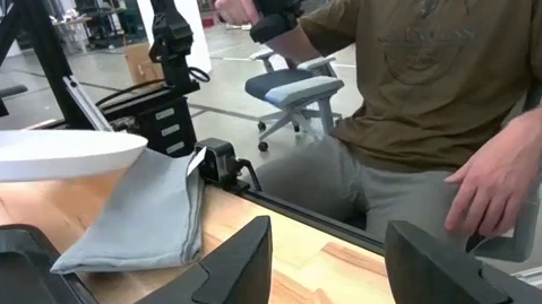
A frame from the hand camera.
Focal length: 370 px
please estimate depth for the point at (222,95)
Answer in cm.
360.4 centimetres.
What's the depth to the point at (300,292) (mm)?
271 millimetres.
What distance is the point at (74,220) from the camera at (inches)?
17.2 inches.
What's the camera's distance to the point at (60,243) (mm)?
398 millimetres.
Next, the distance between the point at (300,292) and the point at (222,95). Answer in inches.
135.0 inches.
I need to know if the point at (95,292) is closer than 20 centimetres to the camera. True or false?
False.
